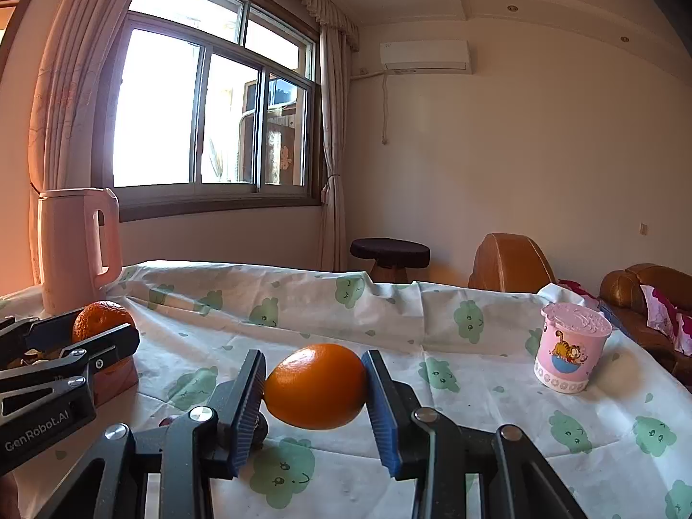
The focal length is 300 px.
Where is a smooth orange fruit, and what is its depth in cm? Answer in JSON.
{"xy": [316, 389], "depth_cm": 9.5}
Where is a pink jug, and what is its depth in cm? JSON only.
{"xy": [73, 276], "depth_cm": 38.6}
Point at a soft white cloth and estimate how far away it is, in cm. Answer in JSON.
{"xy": [199, 315], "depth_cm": 40.2}
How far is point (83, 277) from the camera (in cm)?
40.1
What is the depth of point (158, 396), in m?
0.244
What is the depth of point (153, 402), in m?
0.235
